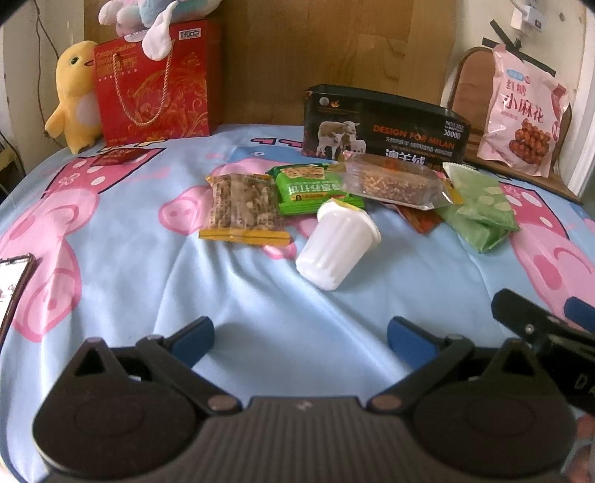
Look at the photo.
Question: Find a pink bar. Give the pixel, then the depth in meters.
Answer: pink bar not found

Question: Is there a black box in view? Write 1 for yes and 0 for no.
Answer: 1

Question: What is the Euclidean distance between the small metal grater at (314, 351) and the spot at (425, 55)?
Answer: small metal grater not found

